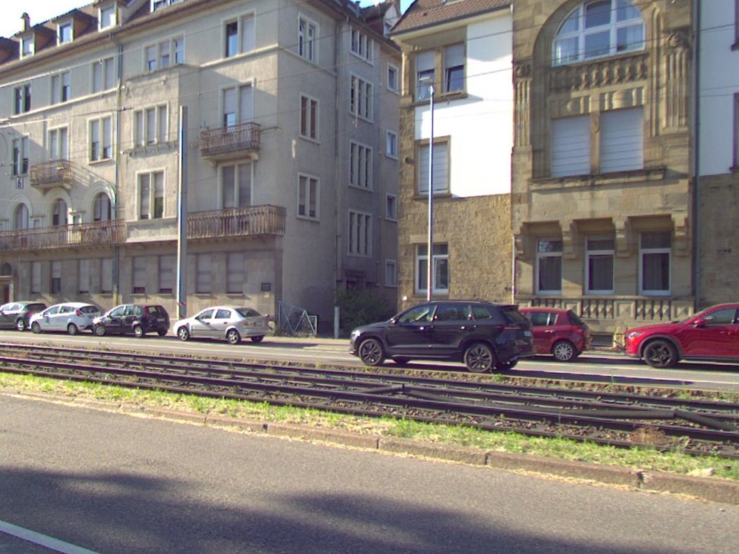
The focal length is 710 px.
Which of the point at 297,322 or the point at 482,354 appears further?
the point at 297,322

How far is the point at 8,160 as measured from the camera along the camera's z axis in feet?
136

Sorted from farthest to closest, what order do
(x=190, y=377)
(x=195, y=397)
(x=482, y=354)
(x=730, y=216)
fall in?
(x=730, y=216) → (x=482, y=354) → (x=190, y=377) → (x=195, y=397)

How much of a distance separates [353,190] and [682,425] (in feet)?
94.6

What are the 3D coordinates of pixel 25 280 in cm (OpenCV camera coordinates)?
(-2080, 20, 4025)

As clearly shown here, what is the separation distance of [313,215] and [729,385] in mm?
21988

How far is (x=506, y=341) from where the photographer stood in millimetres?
15823

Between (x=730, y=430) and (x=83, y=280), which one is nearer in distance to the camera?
(x=730, y=430)

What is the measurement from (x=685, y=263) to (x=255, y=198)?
55.7ft

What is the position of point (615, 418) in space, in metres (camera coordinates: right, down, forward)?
(3.24, 1.87, 10.31)

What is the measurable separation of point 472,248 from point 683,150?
720 cm

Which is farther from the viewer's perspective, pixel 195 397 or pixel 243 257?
pixel 243 257

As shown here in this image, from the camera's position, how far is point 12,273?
40.7 metres

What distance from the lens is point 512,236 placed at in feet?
86.7

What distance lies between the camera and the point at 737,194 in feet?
76.5

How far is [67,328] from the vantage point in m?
31.1

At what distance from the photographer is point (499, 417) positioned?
1017 cm

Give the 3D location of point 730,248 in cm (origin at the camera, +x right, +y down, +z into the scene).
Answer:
(1041, -78, 2329)

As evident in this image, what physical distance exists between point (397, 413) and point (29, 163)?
123ft

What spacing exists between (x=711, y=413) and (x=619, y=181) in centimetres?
1441

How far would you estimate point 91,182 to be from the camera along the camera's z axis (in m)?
37.5

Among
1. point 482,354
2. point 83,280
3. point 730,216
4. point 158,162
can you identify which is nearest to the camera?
point 482,354

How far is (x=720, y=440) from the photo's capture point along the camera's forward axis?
900cm
